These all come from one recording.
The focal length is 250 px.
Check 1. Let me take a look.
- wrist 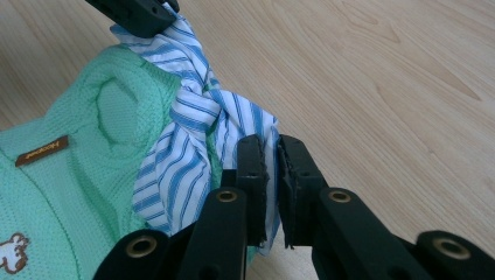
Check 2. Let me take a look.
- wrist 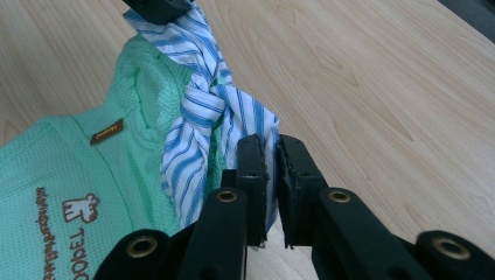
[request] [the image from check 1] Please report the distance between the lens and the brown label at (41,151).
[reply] about 162 mm
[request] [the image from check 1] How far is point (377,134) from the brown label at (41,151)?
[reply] about 221 mm
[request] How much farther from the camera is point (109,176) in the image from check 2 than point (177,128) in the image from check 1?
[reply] 95 mm
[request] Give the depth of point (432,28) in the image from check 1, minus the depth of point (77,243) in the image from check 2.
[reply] 36 mm
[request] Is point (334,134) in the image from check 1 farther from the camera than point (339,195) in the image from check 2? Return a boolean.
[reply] true
